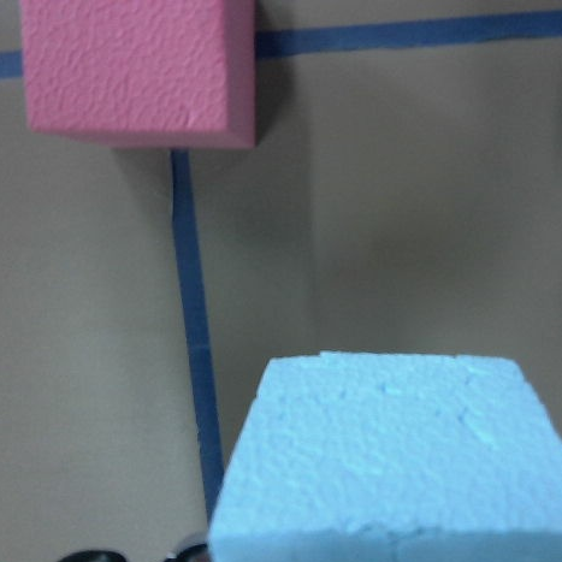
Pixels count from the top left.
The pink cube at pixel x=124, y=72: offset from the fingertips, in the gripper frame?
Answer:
8.5 cm left, then 12.7 cm up, then 3.7 cm forward.
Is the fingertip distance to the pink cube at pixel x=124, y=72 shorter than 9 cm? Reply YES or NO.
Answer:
NO.
